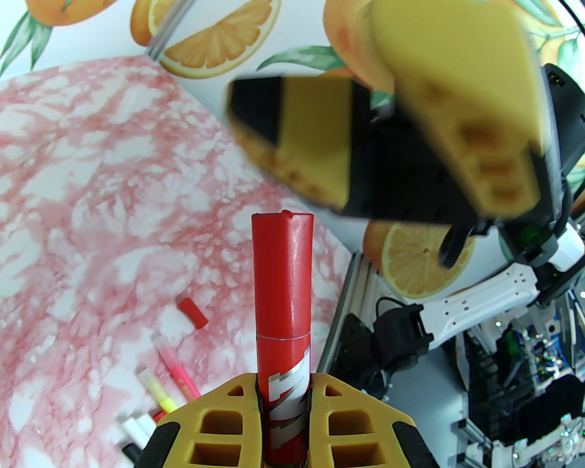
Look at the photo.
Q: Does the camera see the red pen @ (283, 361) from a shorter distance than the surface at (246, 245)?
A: yes
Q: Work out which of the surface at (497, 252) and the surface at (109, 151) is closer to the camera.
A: surface at (109, 151)
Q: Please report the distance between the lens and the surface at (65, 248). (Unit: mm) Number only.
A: 269
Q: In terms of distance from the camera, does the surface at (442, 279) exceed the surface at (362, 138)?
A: yes
